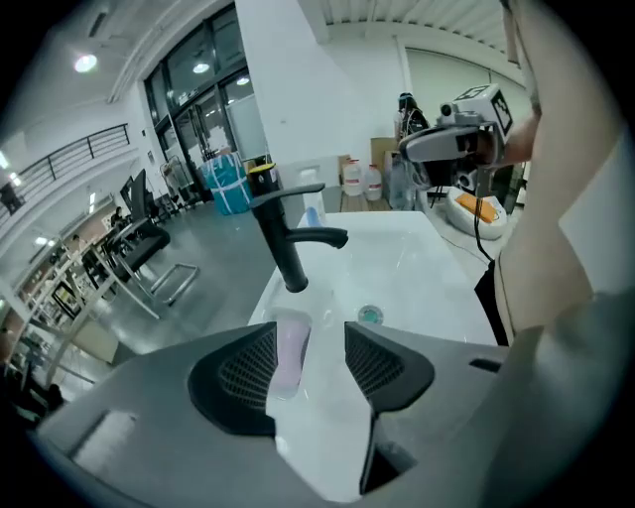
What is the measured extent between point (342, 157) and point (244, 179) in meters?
1.577

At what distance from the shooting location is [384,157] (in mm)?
2070

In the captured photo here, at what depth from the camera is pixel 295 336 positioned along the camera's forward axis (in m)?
0.207

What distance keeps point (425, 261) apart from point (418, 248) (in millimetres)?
41

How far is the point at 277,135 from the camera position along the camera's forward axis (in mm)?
2107

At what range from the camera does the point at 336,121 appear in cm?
187.2

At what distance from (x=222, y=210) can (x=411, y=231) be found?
100.39 inches

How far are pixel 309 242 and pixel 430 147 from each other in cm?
32.2

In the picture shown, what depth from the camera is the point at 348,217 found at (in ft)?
1.513

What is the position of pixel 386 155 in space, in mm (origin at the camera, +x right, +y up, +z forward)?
(1088, 1479, 1954)

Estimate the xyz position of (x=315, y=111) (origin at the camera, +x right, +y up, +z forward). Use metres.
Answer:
(-0.012, 2.147, 1.808)

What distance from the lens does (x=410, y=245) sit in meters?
0.345

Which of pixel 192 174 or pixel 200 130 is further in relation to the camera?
pixel 192 174

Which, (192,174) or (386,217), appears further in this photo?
(192,174)

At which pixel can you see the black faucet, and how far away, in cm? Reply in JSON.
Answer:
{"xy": [288, 247], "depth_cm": 21.9}

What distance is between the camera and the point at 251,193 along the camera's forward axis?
2.225 m

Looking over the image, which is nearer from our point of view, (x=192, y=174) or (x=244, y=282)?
(x=244, y=282)

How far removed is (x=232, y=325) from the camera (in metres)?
0.752
